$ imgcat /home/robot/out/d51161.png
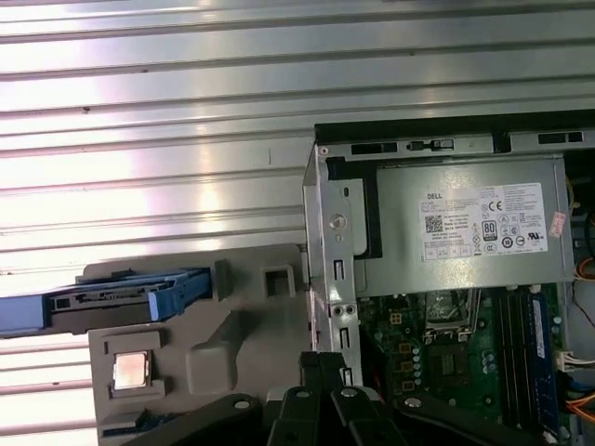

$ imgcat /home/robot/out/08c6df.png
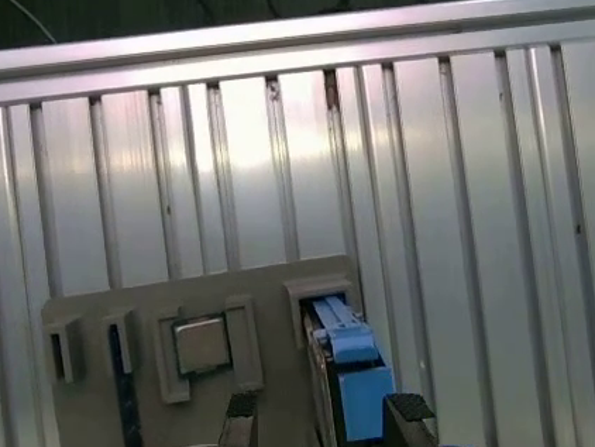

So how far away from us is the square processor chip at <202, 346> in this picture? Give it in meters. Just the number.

0.356

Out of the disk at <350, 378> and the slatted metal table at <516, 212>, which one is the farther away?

slatted metal table

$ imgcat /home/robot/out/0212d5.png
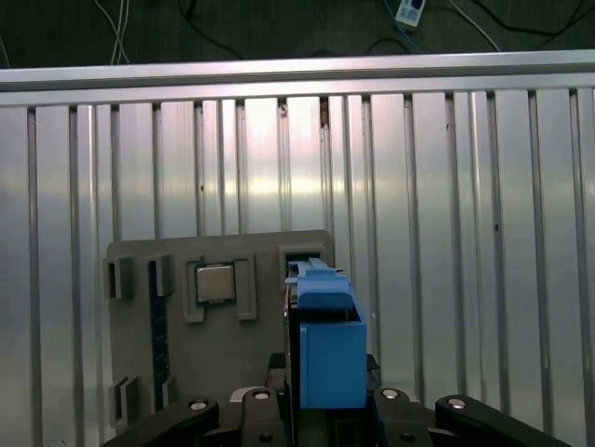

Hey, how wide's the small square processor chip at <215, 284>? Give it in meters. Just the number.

0.032

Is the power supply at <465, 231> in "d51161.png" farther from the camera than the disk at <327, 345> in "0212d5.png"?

Yes

